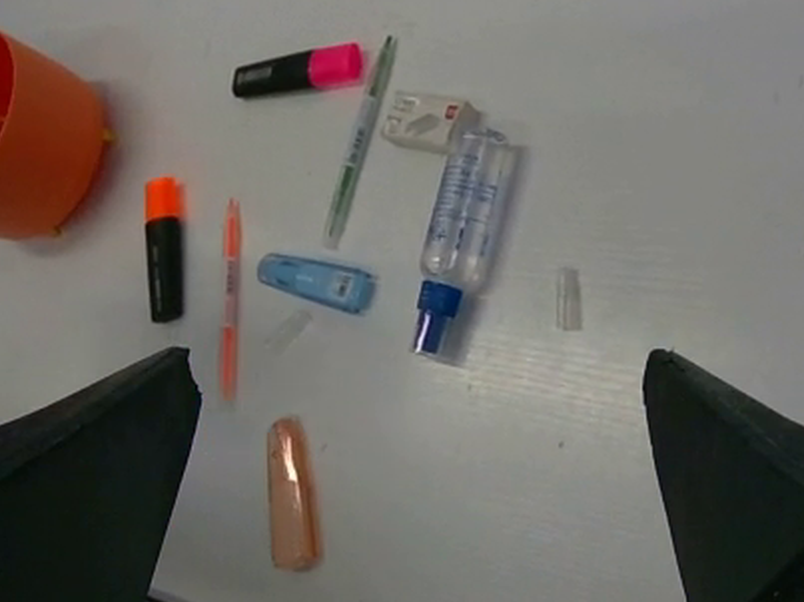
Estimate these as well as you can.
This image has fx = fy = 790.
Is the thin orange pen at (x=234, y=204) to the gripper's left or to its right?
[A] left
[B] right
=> A
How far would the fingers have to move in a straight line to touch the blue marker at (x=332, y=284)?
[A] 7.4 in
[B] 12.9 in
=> B
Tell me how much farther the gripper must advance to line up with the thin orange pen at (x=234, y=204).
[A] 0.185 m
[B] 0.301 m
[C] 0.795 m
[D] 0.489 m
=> B
